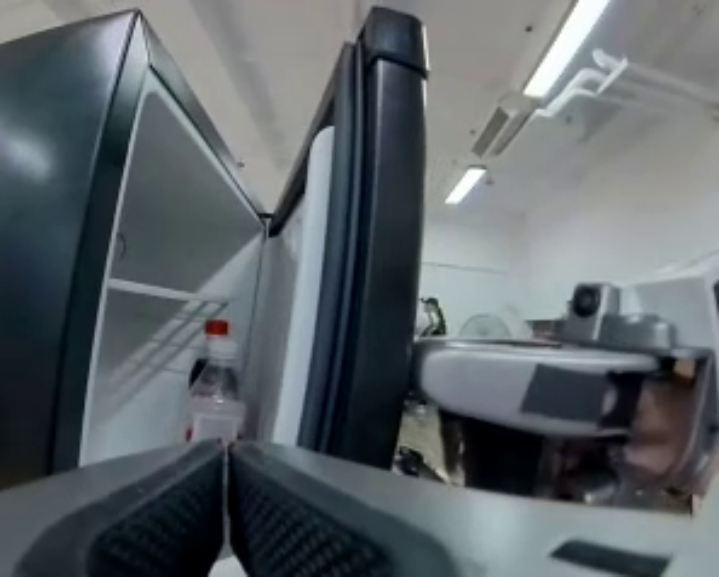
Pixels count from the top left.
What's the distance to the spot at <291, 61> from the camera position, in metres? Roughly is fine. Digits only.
3.53
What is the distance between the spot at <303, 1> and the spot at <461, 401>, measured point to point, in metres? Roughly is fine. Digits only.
3.57
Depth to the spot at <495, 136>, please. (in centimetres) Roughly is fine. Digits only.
343
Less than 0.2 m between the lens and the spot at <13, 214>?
Yes
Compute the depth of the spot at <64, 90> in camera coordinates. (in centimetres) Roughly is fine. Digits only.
12
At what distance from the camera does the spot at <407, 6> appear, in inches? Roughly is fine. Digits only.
103
